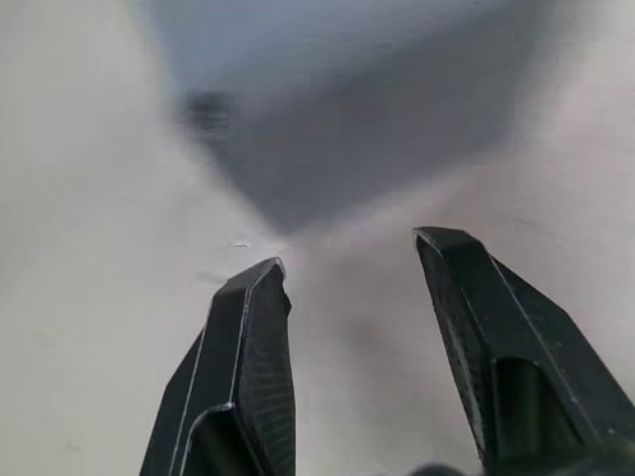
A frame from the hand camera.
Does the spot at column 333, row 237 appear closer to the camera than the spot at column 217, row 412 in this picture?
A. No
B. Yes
A.
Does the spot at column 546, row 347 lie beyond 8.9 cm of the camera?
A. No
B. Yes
A.
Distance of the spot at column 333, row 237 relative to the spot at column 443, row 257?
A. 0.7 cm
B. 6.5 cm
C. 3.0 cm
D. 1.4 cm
C.
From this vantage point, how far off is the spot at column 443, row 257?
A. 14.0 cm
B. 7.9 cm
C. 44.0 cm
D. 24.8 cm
B.
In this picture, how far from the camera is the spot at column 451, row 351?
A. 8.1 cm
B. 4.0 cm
A.
